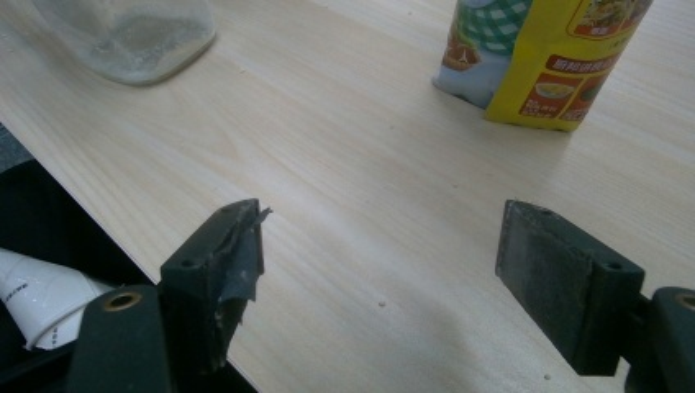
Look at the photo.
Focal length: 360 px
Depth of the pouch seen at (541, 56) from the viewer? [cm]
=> Approximately 13.8 centimeters.
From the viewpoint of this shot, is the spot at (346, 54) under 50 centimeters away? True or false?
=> True.
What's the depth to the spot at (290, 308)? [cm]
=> The camera is 13.2 centimeters from the spot at (290, 308).
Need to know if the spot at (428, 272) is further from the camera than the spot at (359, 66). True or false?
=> False.
